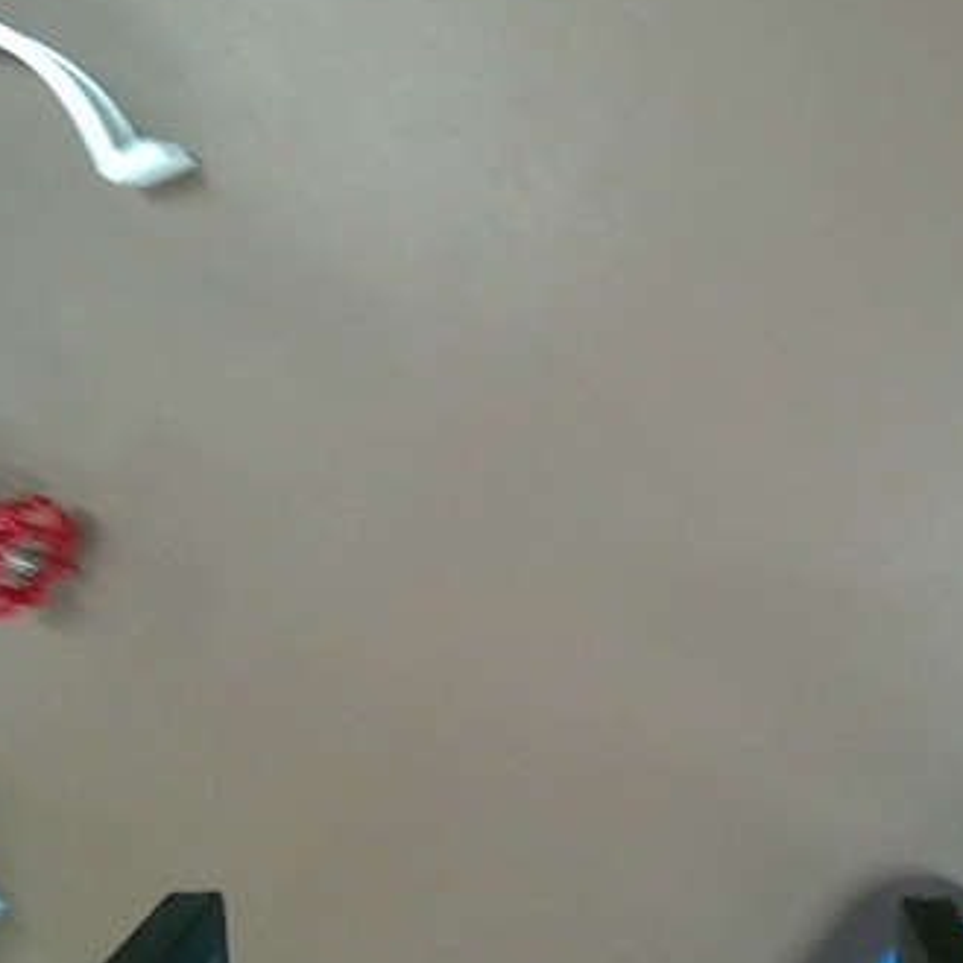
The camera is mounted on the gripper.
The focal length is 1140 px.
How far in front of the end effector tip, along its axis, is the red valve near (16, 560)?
Estimated 10.9 in.
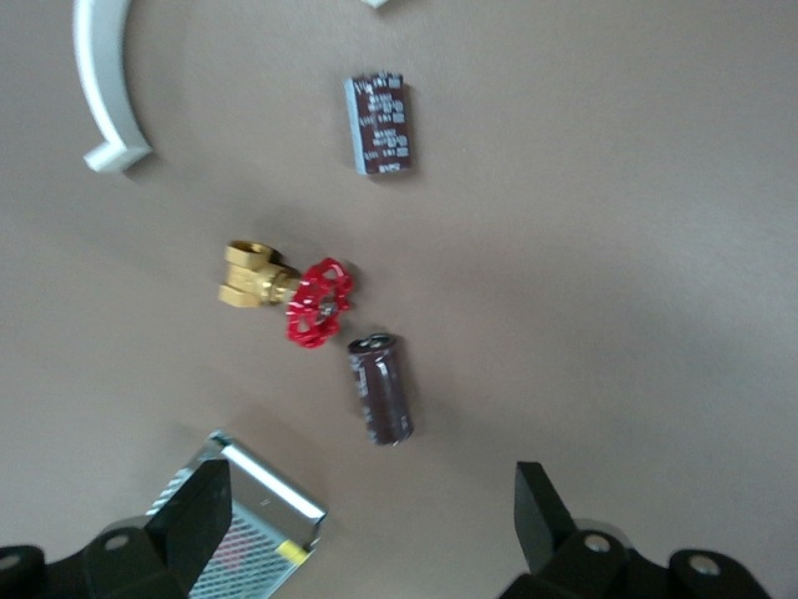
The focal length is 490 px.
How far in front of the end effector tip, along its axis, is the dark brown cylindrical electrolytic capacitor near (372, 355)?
Estimated 4.5 in.
